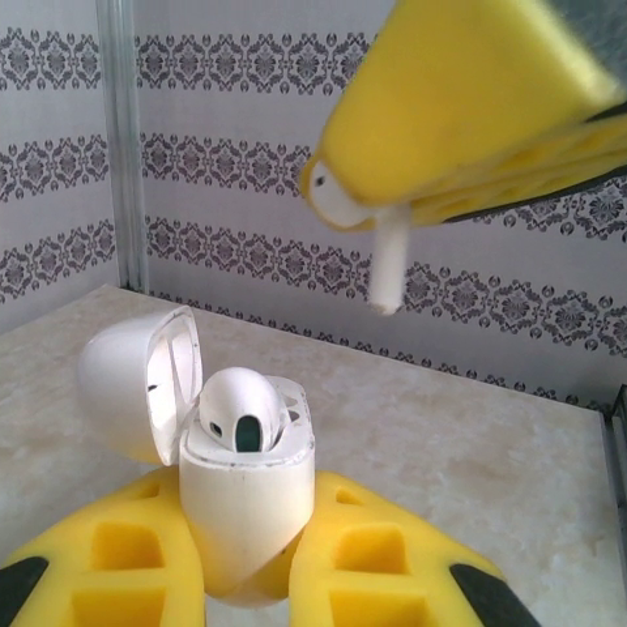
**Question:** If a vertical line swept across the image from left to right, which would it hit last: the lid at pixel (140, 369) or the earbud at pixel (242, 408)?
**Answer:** the earbud

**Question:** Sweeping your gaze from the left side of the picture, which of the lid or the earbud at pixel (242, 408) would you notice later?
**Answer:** the earbud

